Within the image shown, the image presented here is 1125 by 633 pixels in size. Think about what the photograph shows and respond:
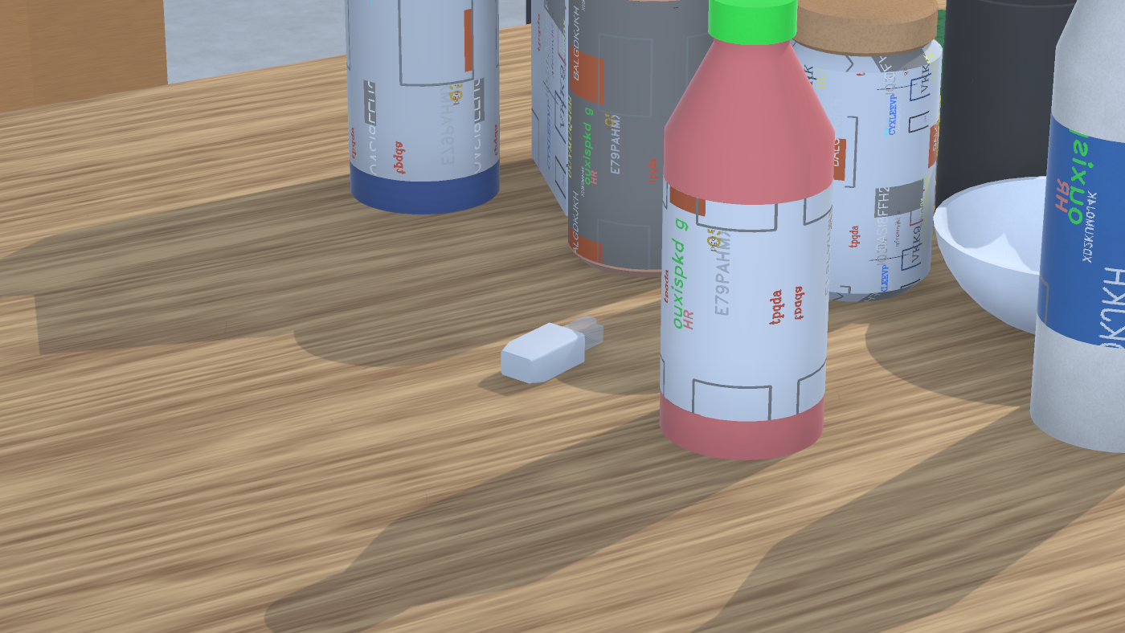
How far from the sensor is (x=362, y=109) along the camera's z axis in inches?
47.88

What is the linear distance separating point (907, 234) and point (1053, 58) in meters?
0.097

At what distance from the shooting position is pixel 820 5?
110.4 cm

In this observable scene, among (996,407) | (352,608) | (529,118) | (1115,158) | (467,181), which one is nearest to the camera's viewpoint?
(352,608)

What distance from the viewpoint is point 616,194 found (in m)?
1.142

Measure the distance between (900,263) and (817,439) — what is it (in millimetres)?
134

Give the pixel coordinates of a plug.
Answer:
[550,349]

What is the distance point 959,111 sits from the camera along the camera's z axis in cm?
117.3

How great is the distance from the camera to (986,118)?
1163mm

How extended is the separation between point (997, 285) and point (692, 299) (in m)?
0.147

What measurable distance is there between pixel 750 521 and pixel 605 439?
80 millimetres

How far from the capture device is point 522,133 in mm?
1318

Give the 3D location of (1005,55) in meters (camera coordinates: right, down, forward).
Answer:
(0.178, -0.105, 1.150)

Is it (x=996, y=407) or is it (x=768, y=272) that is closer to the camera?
(x=768, y=272)

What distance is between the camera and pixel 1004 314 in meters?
1.088

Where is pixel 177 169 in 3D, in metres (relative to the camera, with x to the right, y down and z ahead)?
(-0.171, -0.065, 1.273)

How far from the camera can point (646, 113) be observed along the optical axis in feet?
3.694

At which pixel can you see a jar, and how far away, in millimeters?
(877, 136), 1101 millimeters

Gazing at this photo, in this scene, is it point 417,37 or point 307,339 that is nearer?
point 307,339
